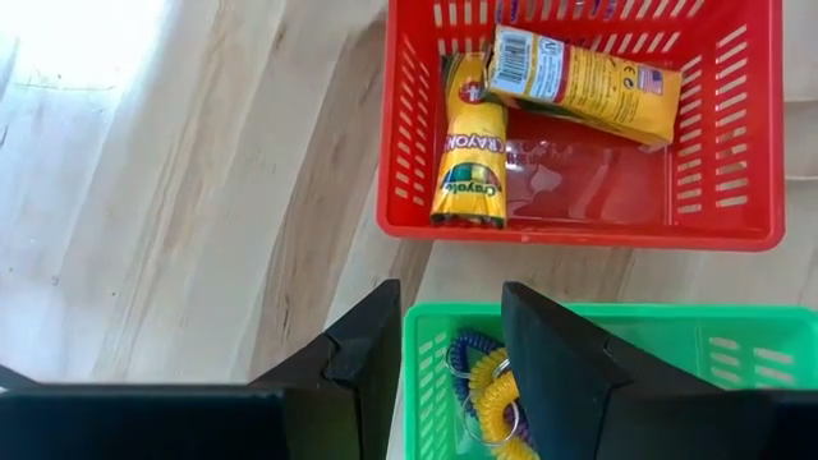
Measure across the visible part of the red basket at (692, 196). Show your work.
Actual size ≈ 15.1 cm
Edges: (382, 125), (781, 125)
Size in the image = 781 - 382 = 399 px
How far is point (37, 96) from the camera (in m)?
0.275
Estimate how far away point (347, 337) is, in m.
0.074
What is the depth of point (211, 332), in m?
0.242
